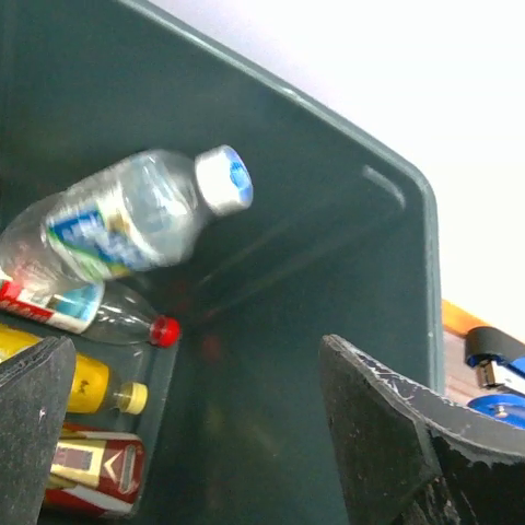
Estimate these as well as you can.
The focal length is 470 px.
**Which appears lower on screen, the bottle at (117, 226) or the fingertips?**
In the camera image, the fingertips appear lower than the bottle at (117, 226).

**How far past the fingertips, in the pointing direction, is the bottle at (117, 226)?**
Around 129 mm to go.

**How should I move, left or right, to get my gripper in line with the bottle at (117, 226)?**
That's left.

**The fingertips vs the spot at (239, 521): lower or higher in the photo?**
The fingertips are higher in the photo.

